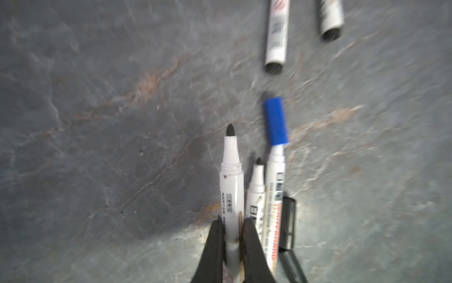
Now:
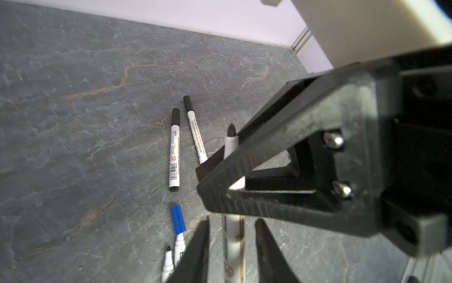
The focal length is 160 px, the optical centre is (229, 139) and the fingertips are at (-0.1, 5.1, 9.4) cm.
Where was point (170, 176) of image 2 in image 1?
[270, 42]
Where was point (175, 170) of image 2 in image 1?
[282, 30]
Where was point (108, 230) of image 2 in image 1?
[173, 112]
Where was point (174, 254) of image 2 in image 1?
[267, 171]
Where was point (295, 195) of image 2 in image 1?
out of view
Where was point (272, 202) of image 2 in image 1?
out of view
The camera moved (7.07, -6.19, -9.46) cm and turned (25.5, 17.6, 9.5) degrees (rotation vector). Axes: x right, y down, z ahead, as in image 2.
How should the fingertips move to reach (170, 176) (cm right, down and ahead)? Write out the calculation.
Same point in image 1: (270, 42)
Lens distortion: small, but non-square pixels can throw off triangulation
Depth ≈ 23.6 cm
Right of the camera ≈ -8.6 cm
Down from the camera ≈ 5.1 cm
From the fingertips = (right, down, depth) − fingertips = (-8.6, 5.1, 23.6) − (-0.1, 5.1, 9.4) = (-8.5, 0.0, 14.2) cm
Between the fingers? no
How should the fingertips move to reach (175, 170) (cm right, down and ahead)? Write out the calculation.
Same point in image 1: (282, 30)
Lens distortion: small, but non-square pixels can throw off triangulation
Depth ≈ 24.1 cm
Right of the camera ≈ -8.0 cm
Down from the camera ≈ 4.4 cm
From the fingertips = (right, down, depth) − fingertips = (-8.0, 4.4, 24.1) − (-0.1, 5.1, 9.4) = (-7.9, -0.7, 14.7) cm
Between the fingers? no
